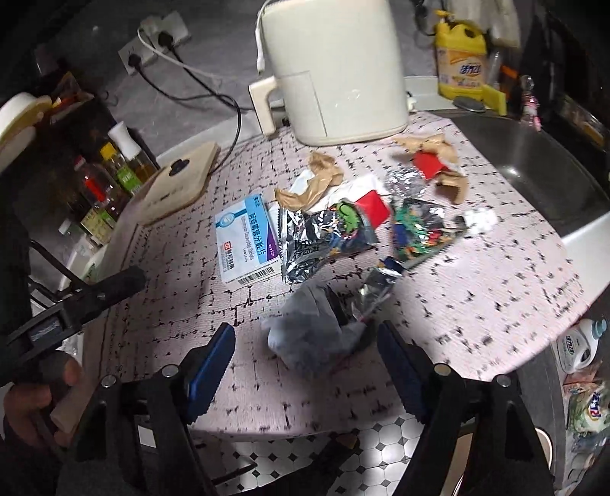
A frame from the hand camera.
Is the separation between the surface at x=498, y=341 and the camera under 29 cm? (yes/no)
Yes.

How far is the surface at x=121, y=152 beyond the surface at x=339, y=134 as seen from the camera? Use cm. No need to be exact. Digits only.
7

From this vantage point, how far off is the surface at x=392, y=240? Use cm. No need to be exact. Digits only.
22

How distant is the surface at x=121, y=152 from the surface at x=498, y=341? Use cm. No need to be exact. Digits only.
72

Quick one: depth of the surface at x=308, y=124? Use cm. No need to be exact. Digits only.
31

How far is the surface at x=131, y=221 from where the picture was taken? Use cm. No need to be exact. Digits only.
41

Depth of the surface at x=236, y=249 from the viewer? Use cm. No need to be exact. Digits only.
23

